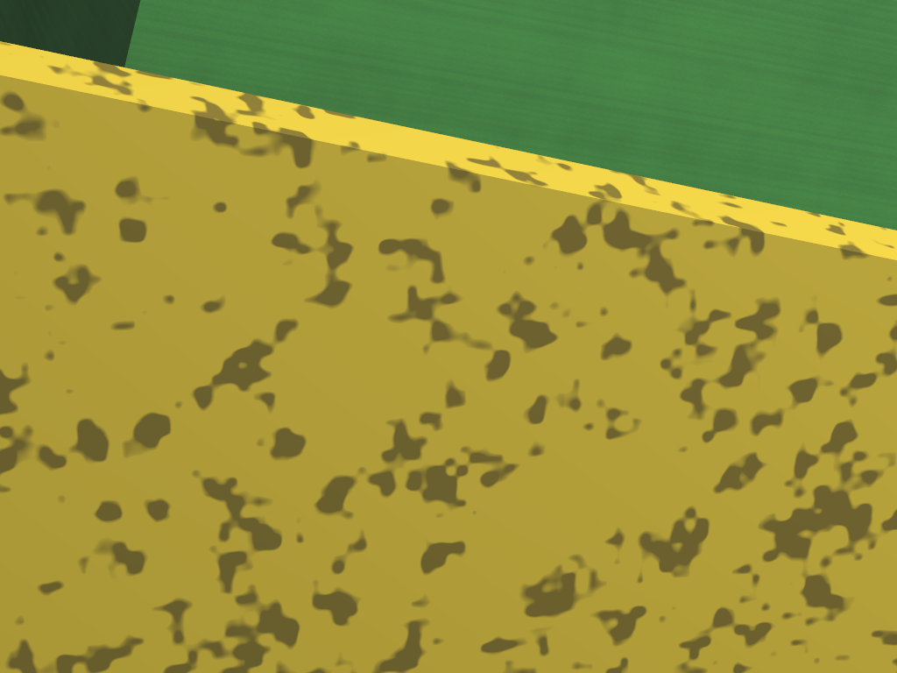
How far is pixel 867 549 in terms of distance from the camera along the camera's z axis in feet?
1.71

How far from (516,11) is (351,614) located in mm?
350

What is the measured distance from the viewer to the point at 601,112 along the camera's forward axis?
83.0cm

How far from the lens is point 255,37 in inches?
30.34

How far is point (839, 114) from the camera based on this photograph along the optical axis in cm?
86.4

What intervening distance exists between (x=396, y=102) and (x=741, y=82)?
138 millimetres

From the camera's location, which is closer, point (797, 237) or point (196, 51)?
point (797, 237)

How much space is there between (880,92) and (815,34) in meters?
0.04

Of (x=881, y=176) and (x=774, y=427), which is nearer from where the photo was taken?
(x=774, y=427)

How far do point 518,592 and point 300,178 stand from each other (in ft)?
0.38

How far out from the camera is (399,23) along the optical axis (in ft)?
2.58

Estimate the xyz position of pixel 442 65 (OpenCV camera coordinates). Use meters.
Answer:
(-0.002, -0.098, 0.799)

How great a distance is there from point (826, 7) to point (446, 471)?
40.9cm

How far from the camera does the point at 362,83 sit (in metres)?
0.79

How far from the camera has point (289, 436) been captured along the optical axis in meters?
0.48

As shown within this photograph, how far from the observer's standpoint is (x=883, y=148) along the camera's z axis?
879 millimetres

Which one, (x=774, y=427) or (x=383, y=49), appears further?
(x=383, y=49)

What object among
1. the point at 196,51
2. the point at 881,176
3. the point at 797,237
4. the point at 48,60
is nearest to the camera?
the point at 48,60

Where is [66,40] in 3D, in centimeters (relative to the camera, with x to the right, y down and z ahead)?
(-14.6, -11.3, 84.3)

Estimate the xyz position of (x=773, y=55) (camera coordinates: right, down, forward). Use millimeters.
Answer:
(124, -107, 842)

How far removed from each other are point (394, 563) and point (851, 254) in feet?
0.40

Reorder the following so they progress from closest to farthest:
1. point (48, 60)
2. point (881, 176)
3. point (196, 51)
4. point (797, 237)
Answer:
point (48, 60) < point (797, 237) < point (196, 51) < point (881, 176)

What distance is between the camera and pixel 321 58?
783 mm
